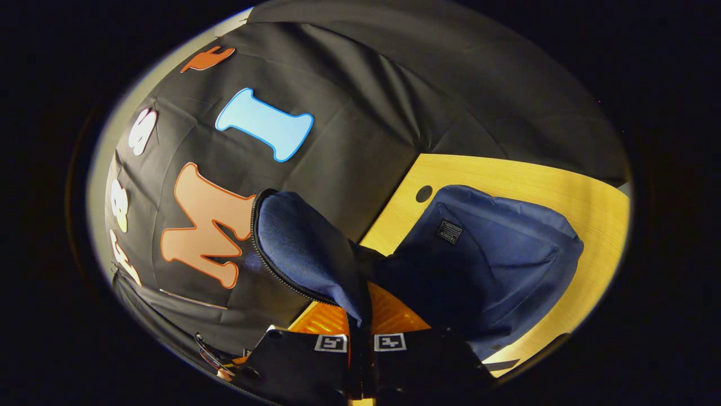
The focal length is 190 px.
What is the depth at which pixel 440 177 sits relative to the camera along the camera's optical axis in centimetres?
51.9

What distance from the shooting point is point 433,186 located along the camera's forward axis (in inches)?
20.64

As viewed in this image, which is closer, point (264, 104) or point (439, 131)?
point (264, 104)

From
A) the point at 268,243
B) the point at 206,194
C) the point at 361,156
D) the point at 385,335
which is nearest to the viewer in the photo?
the point at 385,335

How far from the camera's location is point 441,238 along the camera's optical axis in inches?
10.49

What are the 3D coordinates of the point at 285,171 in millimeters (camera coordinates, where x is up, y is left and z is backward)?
(125, 227, -499)

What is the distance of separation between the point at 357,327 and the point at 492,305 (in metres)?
0.196

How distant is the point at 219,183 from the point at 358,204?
46.8cm

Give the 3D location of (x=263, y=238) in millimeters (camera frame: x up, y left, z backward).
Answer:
(-22, 62, -102)

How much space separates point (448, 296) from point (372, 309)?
0.541 ft

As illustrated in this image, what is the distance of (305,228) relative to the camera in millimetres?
113

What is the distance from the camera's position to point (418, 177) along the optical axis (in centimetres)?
61.2

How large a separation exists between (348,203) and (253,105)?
50.4cm

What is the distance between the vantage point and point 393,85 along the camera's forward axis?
552mm

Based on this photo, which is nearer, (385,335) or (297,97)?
(385,335)

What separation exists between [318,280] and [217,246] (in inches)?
21.34

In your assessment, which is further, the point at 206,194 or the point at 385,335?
the point at 206,194

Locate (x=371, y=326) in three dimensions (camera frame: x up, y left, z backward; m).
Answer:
(-0.074, -0.006, -0.078)

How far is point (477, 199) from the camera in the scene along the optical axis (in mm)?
243

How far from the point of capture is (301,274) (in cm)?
9.8

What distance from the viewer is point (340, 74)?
48.1 centimetres

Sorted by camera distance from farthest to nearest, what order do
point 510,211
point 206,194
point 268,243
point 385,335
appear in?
point 206,194 > point 510,211 > point 268,243 > point 385,335

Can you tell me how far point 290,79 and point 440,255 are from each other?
706 mm
